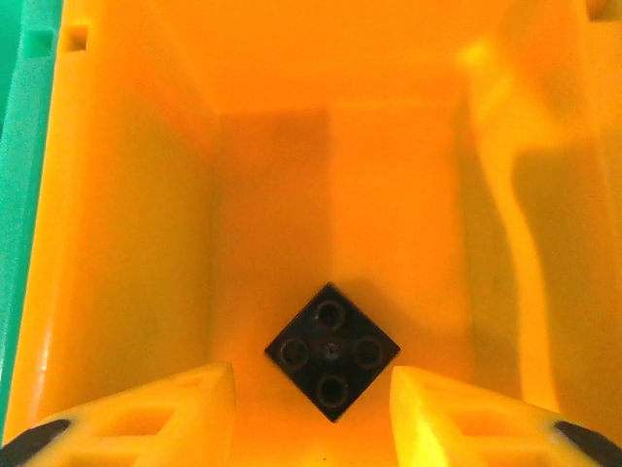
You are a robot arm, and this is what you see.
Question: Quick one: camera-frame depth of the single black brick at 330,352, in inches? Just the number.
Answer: 4.8

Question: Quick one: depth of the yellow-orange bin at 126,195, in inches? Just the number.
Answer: 3.6

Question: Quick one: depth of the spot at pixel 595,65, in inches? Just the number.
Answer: 3.0

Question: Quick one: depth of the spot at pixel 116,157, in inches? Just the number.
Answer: 3.5

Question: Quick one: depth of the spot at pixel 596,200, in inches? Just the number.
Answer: 2.9

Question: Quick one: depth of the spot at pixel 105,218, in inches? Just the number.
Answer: 3.3

